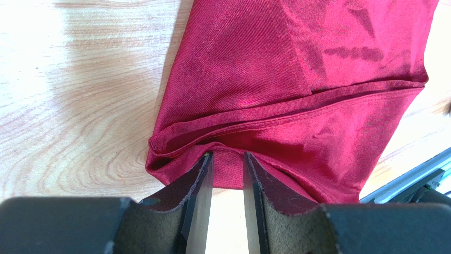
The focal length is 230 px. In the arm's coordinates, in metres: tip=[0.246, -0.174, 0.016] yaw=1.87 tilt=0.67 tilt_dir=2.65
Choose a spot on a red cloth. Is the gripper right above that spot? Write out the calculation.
Red cloth: at (298, 77)
Where the gripper would land: (222, 153)
Offset right in the image ≈ 0.061 m
Offset up in the image ≈ 0.046 m
Image right, in the arm's axes = (cos(yaw), sin(yaw)) = (cos(1.87), sin(1.87)) = (-0.295, 0.956)
Image up, in the arm's axes = (-sin(yaw), cos(yaw)) = (-0.956, -0.295)
Move = offset right · image right + offset up · image up = 0.061 · (-0.295, 0.956) + 0.046 · (-0.956, -0.295) = (-0.062, 0.045) m
Target = tip + move = (0.246, -0.174) + (-0.062, 0.045) = (0.184, -0.129) m
Length of the move = √((-0.062)² + 0.045²) = 0.077 m
Lined up (within 0.02 m)? 0.077 ≥ 0.02, so no
